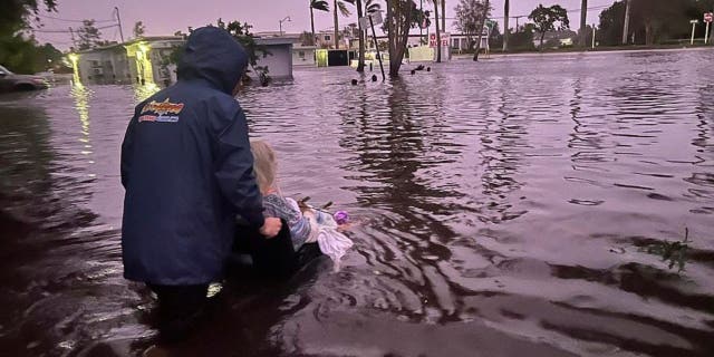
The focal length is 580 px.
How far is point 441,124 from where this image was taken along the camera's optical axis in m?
11.0

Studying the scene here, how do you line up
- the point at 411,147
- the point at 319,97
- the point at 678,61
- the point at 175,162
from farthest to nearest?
the point at 678,61
the point at 319,97
the point at 411,147
the point at 175,162

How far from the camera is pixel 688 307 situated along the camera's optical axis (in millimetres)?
3199

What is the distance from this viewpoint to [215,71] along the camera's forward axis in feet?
9.80

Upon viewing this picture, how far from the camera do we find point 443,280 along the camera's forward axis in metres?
3.73

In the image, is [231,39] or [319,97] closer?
[231,39]

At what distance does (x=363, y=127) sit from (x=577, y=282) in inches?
311

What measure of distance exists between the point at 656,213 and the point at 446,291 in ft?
7.47

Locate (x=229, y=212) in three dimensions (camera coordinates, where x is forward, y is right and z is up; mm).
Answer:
(3059, -668, -178)

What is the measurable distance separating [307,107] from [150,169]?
13.4 meters

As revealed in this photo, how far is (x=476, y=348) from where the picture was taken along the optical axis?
9.39ft

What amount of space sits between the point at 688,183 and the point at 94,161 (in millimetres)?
7716

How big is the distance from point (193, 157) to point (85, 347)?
1214mm

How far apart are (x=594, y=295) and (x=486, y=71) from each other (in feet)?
94.7

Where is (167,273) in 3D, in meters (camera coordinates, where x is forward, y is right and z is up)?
(2.84, -0.92, -0.46)

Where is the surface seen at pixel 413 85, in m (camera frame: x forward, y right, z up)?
(23.77, 2.29, 3.79)

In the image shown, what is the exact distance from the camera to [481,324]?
3113mm

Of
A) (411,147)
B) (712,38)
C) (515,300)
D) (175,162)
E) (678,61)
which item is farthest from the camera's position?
(712,38)

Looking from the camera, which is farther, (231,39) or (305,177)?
(305,177)

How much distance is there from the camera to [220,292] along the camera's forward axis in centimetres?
371

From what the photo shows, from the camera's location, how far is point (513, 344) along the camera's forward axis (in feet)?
9.48

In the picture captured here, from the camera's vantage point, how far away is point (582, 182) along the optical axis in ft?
19.3
